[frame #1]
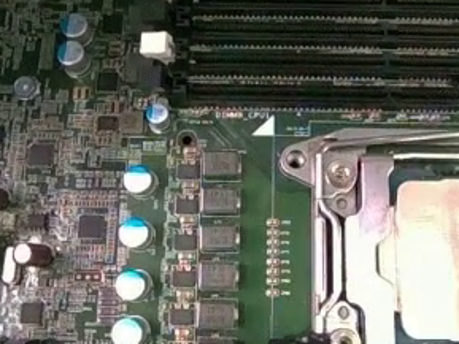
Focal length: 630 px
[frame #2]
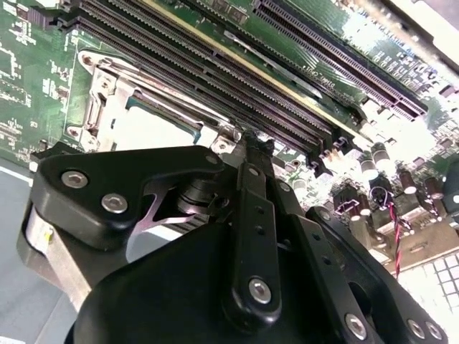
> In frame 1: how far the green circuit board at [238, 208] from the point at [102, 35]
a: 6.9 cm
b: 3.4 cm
a
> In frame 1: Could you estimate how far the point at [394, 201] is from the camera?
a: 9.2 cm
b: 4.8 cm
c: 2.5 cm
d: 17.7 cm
d
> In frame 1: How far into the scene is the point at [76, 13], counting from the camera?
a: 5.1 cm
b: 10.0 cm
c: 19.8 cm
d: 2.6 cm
c
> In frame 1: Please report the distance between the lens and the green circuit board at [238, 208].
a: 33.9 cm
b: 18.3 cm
b
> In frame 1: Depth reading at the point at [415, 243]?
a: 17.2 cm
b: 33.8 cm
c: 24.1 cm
a
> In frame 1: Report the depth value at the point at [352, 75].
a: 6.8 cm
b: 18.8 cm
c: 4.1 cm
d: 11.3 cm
b
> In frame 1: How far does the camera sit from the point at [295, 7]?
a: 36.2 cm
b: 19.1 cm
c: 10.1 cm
b
